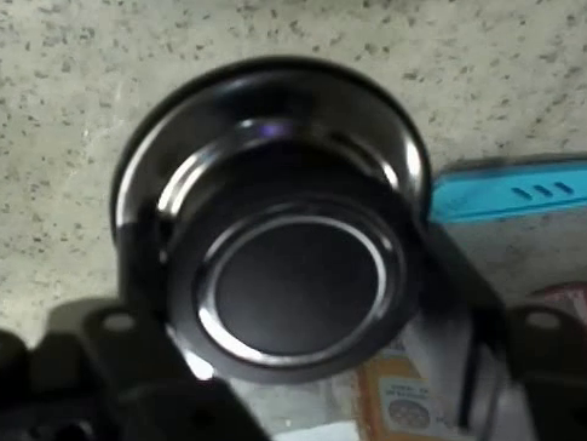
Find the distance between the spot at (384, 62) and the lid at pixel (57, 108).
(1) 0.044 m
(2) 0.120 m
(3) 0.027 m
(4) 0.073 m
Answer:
(2)
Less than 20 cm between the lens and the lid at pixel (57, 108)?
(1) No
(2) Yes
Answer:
(1)
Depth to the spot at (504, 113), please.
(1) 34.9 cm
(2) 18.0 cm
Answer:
(1)
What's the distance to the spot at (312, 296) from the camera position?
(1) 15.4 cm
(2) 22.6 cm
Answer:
(1)
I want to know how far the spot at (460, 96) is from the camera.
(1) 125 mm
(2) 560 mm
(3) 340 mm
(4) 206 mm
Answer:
(3)
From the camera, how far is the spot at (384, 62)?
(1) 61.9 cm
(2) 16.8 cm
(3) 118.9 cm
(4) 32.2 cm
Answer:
(4)
